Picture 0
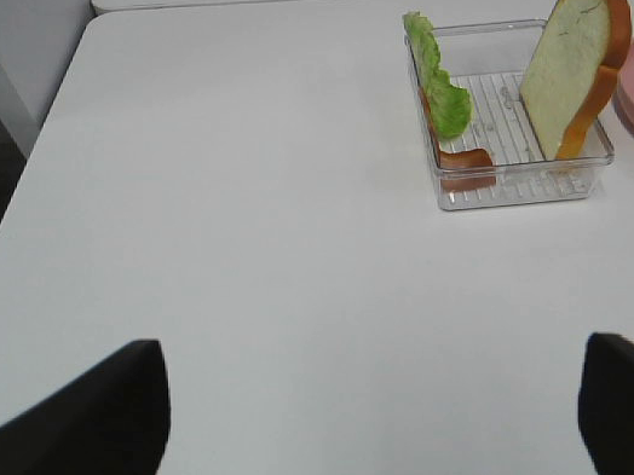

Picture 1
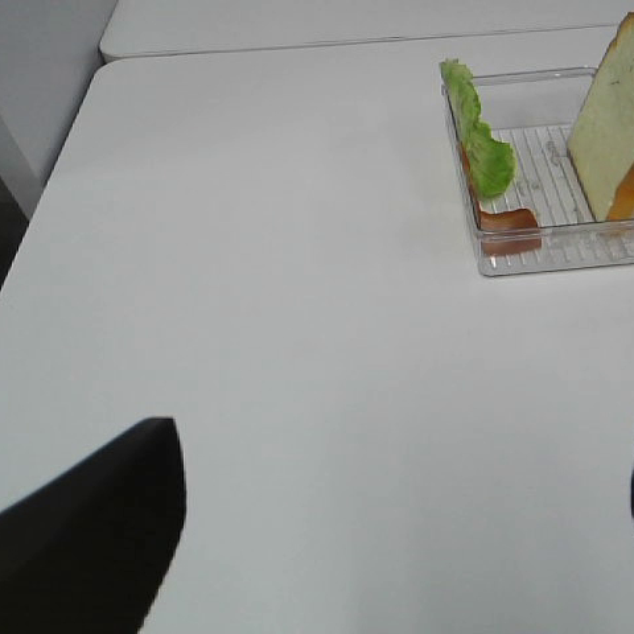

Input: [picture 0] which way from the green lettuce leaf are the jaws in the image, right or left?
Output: left
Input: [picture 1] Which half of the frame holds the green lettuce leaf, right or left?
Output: right
